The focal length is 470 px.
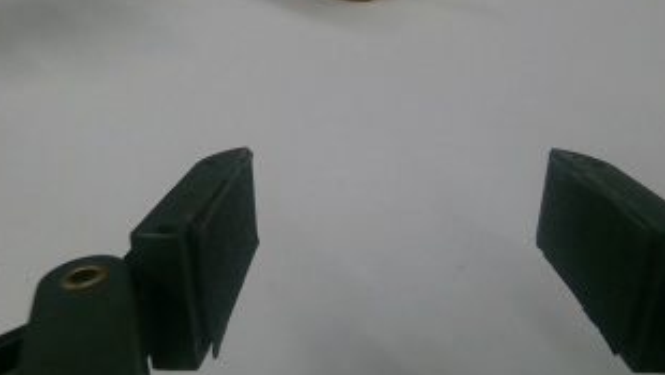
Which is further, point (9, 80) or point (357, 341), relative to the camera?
point (9, 80)

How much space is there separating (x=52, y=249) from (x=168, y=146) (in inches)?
2.62

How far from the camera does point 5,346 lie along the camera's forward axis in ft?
0.22

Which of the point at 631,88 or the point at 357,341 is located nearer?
the point at 357,341

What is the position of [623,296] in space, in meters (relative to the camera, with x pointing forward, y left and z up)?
(0.076, -0.048, -0.018)

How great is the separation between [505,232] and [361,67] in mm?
134

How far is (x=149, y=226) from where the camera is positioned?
0.07m

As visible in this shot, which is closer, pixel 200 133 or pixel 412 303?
pixel 412 303

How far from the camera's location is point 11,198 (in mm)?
215

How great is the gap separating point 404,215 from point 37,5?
0.37 m

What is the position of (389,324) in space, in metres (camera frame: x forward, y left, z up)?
(0.150, -0.018, -0.044)

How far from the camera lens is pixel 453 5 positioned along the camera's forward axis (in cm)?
30.2

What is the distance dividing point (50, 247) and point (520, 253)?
180 mm

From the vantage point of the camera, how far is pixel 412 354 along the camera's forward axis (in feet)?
0.47

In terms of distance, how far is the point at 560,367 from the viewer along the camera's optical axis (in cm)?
13.2

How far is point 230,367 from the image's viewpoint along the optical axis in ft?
0.48

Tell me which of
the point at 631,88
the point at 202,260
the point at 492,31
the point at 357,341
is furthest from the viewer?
the point at 492,31

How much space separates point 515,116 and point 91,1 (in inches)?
13.43

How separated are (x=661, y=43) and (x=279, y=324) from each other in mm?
246

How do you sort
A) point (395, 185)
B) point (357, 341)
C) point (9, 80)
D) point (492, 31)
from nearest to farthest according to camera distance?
1. point (357, 341)
2. point (395, 185)
3. point (492, 31)
4. point (9, 80)

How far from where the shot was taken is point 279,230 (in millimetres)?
184

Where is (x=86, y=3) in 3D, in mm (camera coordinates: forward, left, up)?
(371, 194, 147)

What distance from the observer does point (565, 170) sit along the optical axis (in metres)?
0.09
